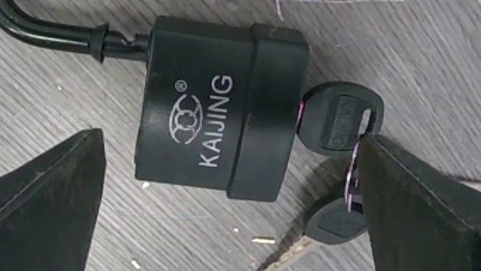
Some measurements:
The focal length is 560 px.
(1) What's the distance to the padlock seen at (222, 102) from the camera position? Tell me briefly.
Solution: 16.7 centimetres.
